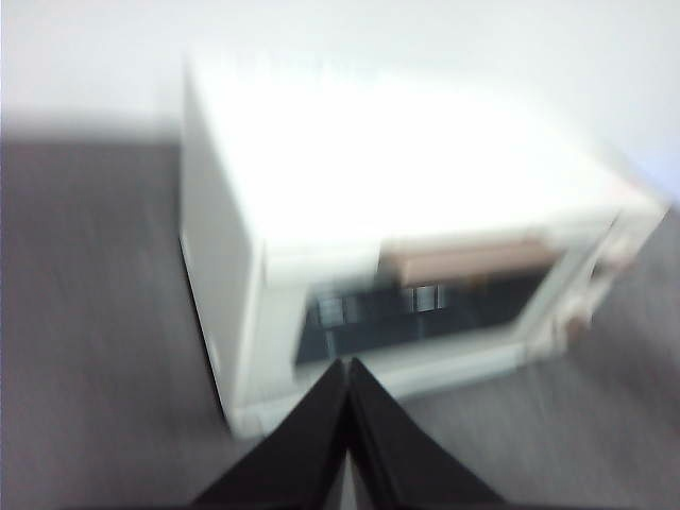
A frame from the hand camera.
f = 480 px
Input: Does pixel [444, 32] appear closer to the camera than pixel [527, 476] in this picture? (Y/N)
Output: N
Input: Does pixel [92, 228] appear closer to the camera than pixel [377, 375] in this picture? (Y/N)
Output: N
Input: Does pixel [528, 412] appear closer to the camera than pixel [547, 271] in this picture? (Y/N)
Output: N
Input: Measure how far pixel [251, 458] and pixel [547, 271] are from each other. Use centimeters. No need to be exact.
Output: Approximately 38 centimeters.
Input: what is distance of pixel [251, 458] to the camera
Use centimeters. No need to be exact.
Output: I'd estimate 8 centimeters.
